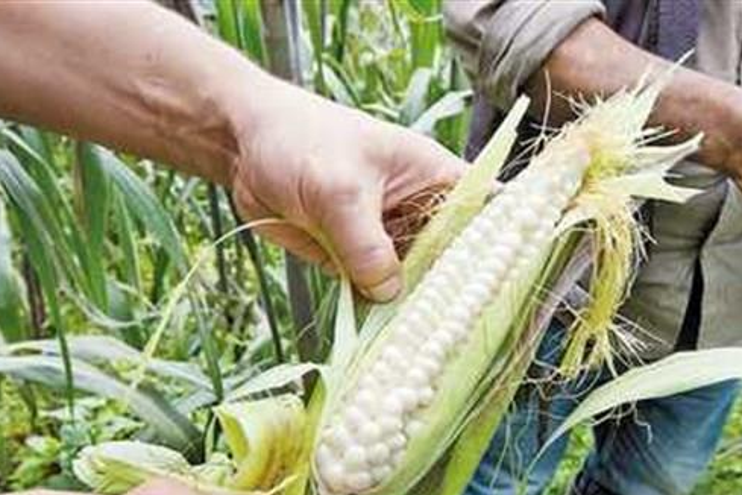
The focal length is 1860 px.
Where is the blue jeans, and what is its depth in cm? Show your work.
Location: (616, 457)
Opposite edges: (468, 485), (726, 421)
Size in pixels = √((726 - 468)² + (485 - 421)²) = 266 px
Real size ≈ 38.9 cm
Depth = focal length × real size / size in pixels = 1860 × 38.9 / 266 = 272.0 cm
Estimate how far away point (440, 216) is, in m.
1.95
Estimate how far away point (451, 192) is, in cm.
196.9
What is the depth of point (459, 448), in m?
1.87
